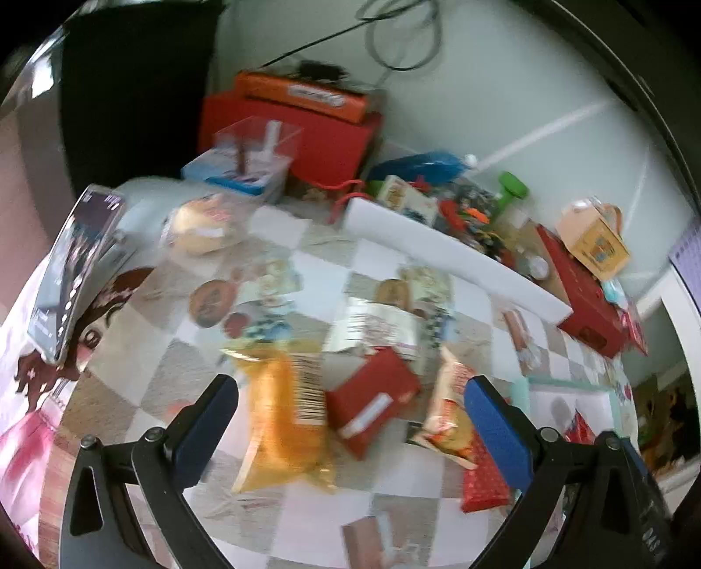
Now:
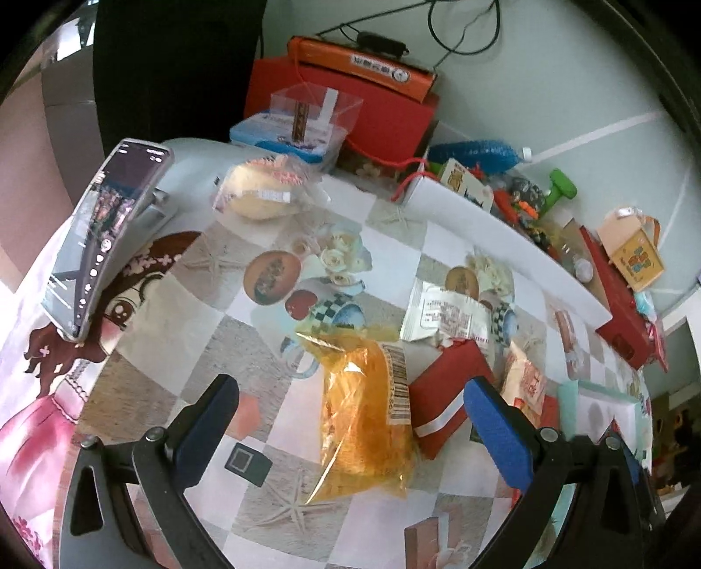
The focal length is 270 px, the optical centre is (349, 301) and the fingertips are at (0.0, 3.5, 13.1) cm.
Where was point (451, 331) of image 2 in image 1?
[375, 340]
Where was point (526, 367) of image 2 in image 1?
[458, 369]
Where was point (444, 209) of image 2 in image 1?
[379, 226]
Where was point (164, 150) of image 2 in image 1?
[118, 198]
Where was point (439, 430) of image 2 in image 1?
[362, 432]
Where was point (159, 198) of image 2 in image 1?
[118, 239]
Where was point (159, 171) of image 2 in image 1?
[116, 216]
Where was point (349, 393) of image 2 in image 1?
[261, 397]
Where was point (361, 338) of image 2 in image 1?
[281, 351]
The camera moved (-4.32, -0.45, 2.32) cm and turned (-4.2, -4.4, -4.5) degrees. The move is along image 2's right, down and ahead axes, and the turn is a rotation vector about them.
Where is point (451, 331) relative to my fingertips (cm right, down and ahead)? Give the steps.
Same point in image 1: (375, 340)
Lens distortion: too large to triangulate
Depth ≈ 19.9 cm
Right of the camera ≈ 7.9 cm
Down from the camera ≈ 2.4 cm
From the fingertips = (right, down, depth) - fingertips = (7.9, 2.4, 19.9) - (0.0, 3.5, 13.1) = (7.9, -1.1, 6.8) cm
Between the fingers? no
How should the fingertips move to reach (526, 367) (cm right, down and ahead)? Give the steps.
Same point in image 1: (458, 369)
Lens distortion: too large to triangulate
Depth ≈ 18.3 cm
Right of the camera ≈ 14.7 cm
Down from the camera ≈ 5.5 cm
From the fingertips = (right, down, depth) - fingertips = (14.7, 5.5, 18.3) - (0.0, 3.5, 13.1) = (14.7, 2.0, 5.2) cm
Between the fingers? no
